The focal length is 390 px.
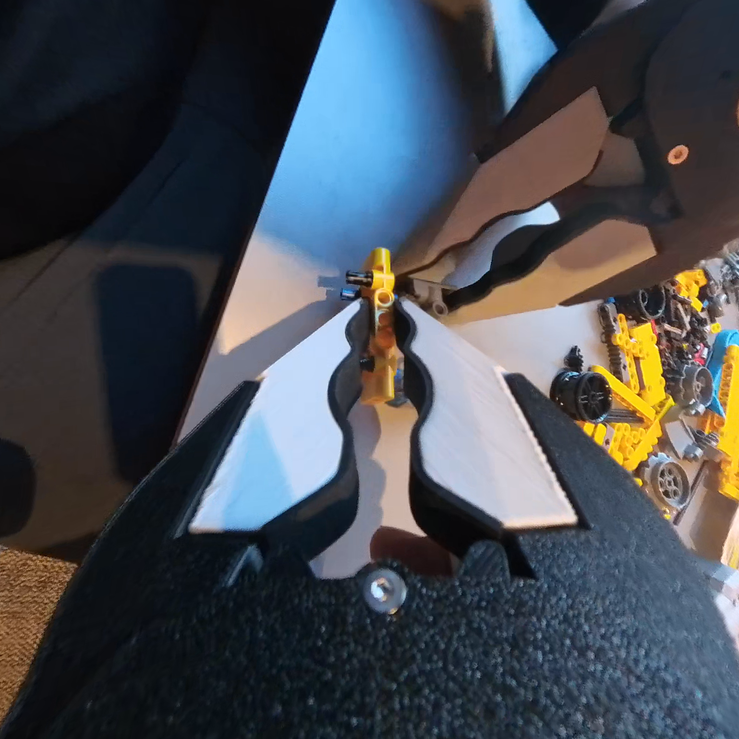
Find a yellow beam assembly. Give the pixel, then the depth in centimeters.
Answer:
[379,333], 14.1 centimeters

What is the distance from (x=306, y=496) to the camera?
0.070 metres

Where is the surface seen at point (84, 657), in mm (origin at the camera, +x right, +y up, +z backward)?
(-35, -36, -53)

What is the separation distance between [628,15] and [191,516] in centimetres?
16.9

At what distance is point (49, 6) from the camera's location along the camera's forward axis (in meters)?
0.132

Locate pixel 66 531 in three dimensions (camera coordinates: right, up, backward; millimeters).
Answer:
(-171, -90, -237)

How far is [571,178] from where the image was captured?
130 mm

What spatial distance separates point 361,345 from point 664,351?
27.4 centimetres

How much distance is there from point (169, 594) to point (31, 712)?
16mm

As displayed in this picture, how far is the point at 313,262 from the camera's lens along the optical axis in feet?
0.555

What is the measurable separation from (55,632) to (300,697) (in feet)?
0.115

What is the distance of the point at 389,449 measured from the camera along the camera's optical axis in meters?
0.187

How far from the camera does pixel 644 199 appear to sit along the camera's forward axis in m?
0.135

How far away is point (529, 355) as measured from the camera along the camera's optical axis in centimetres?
22.6

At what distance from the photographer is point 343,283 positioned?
17.5 centimetres
